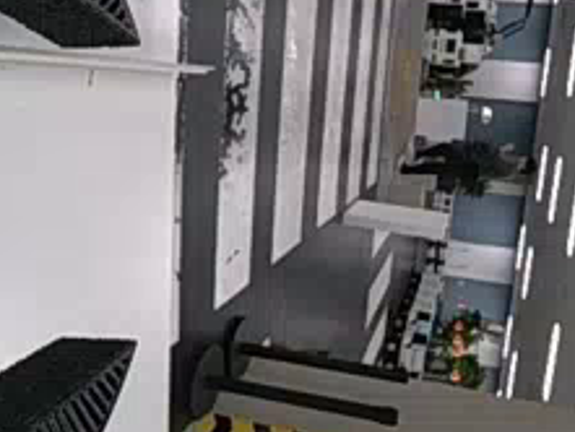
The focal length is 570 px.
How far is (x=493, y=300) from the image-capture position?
14.060 metres

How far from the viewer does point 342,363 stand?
9.195ft

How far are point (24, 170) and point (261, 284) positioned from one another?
283.3 centimetres

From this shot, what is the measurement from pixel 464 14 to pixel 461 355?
19.871 feet

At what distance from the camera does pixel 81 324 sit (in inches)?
20.62

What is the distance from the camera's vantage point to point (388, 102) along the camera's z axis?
21.690 feet

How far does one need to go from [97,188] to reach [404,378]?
2456 millimetres

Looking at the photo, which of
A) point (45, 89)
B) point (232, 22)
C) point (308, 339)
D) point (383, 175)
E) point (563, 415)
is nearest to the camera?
point (45, 89)

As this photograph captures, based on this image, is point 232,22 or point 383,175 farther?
point 383,175

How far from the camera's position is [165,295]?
2.166ft

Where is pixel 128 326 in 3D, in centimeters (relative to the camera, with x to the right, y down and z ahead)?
(-15.9, 11.2, 59.4)

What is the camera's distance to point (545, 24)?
12.504m

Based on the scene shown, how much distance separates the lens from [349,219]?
5127 mm

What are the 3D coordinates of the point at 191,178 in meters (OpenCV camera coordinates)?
(-0.374, -0.152, 2.272)

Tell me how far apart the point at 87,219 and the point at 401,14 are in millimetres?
6615

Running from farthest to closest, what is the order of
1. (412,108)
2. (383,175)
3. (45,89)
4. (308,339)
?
(412,108)
(383,175)
(308,339)
(45,89)

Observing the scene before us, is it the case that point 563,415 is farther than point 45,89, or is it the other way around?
point 563,415

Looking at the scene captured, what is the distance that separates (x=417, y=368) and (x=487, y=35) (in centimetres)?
588.1

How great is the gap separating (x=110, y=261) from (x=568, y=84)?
35.946ft

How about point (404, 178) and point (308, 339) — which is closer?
point (308, 339)

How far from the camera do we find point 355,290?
610.6 centimetres

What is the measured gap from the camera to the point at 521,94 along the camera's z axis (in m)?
13.072

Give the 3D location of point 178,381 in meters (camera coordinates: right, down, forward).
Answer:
(-0.443, 0.681, 2.408)
